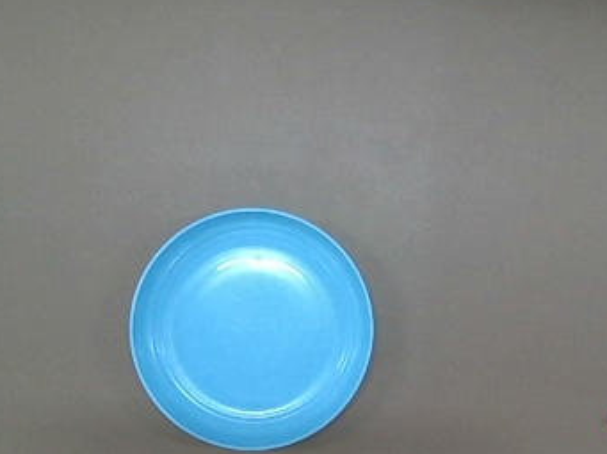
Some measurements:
(1) Do you know how wide the blue plate is in millimeters? Roughly is fine. Format: JSON
Solution: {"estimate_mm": 197}
(2) How far back from the lens is the blue plate in millimeters? Roughly is fine. Format: JSON
Solution: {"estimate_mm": 577}
